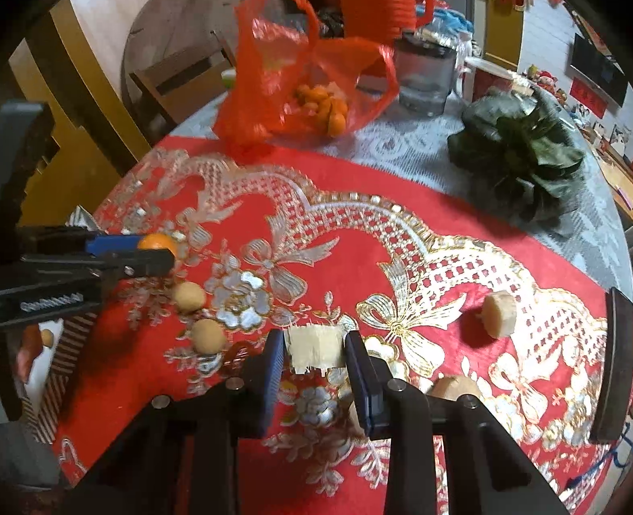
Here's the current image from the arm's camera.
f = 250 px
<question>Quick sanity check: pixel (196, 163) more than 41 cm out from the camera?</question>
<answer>no</answer>
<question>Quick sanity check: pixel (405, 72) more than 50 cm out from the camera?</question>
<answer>no</answer>
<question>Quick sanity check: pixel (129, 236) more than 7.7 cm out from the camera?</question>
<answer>yes</answer>
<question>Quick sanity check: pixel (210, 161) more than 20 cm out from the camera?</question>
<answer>yes</answer>
